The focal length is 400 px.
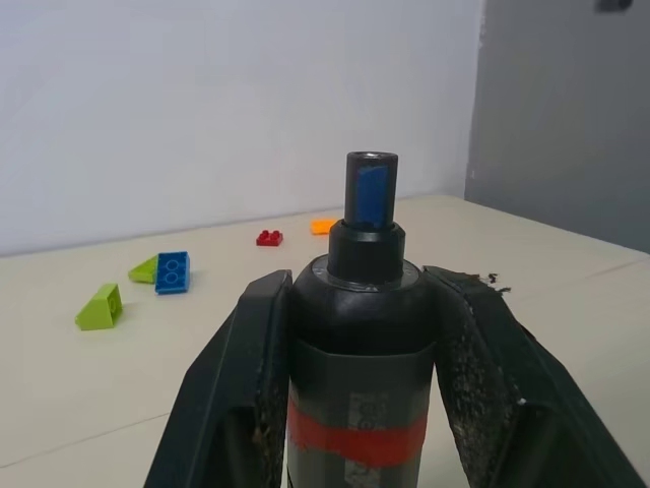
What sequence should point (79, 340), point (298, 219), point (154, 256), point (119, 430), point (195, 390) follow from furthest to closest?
point (298, 219) → point (154, 256) → point (79, 340) → point (119, 430) → point (195, 390)

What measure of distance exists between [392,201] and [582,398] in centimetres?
4.7

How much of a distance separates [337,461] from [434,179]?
0.801 m

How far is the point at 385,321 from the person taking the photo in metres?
0.078

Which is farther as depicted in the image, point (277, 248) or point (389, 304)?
point (277, 248)

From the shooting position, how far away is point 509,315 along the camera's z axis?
71mm

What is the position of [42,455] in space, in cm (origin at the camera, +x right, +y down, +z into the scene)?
(-16.0, 11.9, 22.5)

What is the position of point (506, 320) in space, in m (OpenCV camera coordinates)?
(0.032, 0.013, 0.069)

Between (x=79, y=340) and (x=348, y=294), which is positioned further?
(x=79, y=340)

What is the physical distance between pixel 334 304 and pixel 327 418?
25 mm

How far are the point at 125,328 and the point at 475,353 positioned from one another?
360 mm

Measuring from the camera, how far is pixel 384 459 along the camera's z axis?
0.085 m

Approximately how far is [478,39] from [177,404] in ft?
2.919

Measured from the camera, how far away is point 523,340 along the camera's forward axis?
66 mm

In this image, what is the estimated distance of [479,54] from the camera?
78.0 cm

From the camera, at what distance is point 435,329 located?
3.33 inches

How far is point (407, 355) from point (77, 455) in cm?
23.5

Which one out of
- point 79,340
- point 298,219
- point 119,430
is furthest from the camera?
point 298,219

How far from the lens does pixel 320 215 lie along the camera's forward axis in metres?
0.709

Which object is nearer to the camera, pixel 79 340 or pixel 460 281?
pixel 460 281

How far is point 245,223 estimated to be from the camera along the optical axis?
0.669 meters

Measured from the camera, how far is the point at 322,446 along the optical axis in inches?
3.40

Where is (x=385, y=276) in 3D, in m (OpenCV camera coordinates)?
(0.012, 0.006, 0.083)
